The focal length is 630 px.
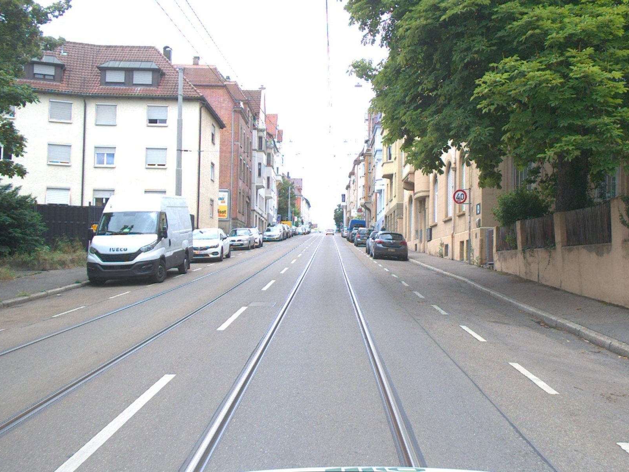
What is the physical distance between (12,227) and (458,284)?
47.7 feet

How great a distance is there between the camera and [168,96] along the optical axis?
43979 mm

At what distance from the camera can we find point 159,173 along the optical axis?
44303 millimetres

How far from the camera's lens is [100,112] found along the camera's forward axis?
1755 inches

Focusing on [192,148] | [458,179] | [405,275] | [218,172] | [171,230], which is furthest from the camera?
[218,172]

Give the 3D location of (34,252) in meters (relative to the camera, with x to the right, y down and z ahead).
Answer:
(-9.67, 0.55, 22.38)

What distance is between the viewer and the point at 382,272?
885 inches

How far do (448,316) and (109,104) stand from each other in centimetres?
3817

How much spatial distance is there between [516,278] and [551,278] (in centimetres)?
185

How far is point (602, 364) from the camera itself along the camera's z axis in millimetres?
8073

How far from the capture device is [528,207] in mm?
19495

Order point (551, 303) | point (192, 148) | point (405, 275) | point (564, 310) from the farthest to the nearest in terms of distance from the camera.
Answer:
point (192, 148), point (405, 275), point (551, 303), point (564, 310)

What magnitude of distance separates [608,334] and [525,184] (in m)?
10.6

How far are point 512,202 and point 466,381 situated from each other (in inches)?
561

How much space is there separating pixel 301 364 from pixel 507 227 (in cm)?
1526

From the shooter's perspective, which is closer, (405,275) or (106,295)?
(106,295)

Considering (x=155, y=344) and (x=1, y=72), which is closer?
(x=155, y=344)

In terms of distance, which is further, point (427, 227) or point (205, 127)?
point (205, 127)

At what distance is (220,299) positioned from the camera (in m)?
13.9

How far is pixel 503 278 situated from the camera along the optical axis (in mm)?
18699

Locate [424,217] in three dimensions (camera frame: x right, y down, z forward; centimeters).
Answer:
(672, -107, 3859)

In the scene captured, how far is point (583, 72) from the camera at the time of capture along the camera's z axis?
35.1 feet

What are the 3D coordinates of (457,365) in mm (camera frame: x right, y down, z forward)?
(1666, 1447, 7349)
